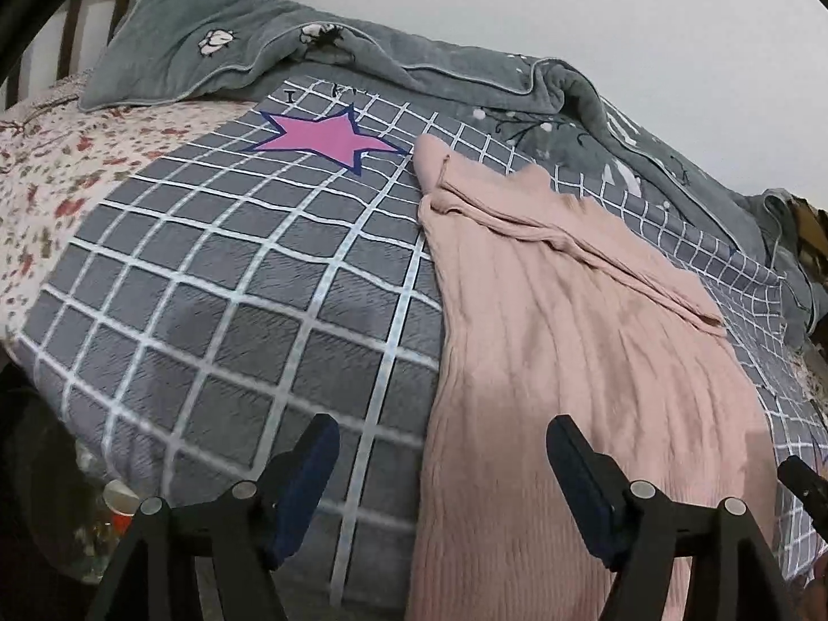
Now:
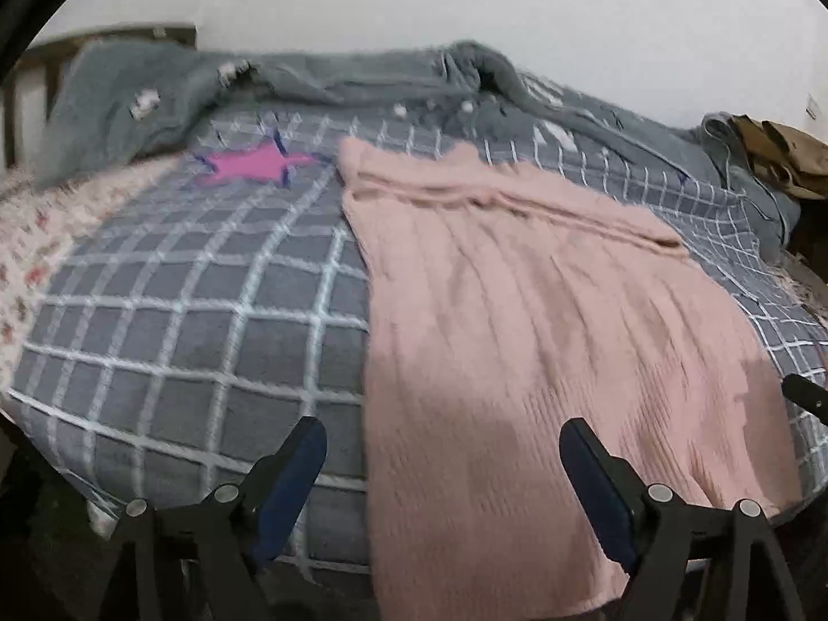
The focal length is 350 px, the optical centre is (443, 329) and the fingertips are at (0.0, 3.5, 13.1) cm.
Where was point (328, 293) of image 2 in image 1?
[400, 320]
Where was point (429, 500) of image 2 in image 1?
[469, 551]
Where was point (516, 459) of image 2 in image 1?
[551, 527]
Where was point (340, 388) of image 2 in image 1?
[403, 430]
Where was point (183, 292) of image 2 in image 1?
[237, 278]
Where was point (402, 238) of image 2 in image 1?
[481, 273]
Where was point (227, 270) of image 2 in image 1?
[290, 263]
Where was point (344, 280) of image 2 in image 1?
[418, 308]
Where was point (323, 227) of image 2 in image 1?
[399, 238]
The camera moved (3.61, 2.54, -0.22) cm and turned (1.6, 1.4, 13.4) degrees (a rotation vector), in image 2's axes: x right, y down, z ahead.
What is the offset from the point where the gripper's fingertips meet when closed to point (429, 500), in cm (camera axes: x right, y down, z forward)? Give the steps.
Same point in image 1: (469, 551)
Lens distortion: too large to triangulate
Depth ≈ 12.5 cm
Right of the camera ≈ -0.6 cm
Down from the camera ≈ 6.7 cm
Offset = (right, down, depth) - fingertips = (-0.6, 6.7, 12.5) - (0.0, 3.5, 13.1) = (-0.6, 3.2, -0.6) cm
Between the fingers? no
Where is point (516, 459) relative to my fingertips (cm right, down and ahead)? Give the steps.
Same point in image 1: (551, 527)
Lens distortion: too large to triangulate
Depth ≈ 13.9 cm
Right of the camera ≈ 3.1 cm
Down from the camera ≈ 5.5 cm
Offset = (right, down, depth) - fingertips = (3.1, 5.5, 13.9) - (0.0, 3.5, 13.1) = (3.1, 2.0, 0.8) cm
Between the fingers? no
